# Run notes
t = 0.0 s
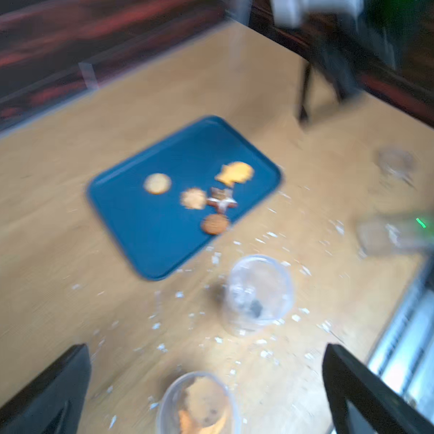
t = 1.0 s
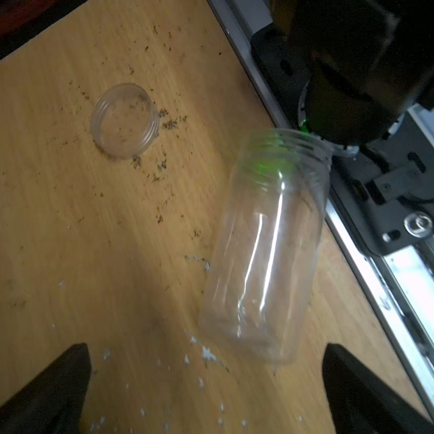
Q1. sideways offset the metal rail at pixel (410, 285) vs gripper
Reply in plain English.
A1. Should be 141 mm to the right.

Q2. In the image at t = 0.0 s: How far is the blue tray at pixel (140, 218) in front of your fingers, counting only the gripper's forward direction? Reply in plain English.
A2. Approx. 295 mm.

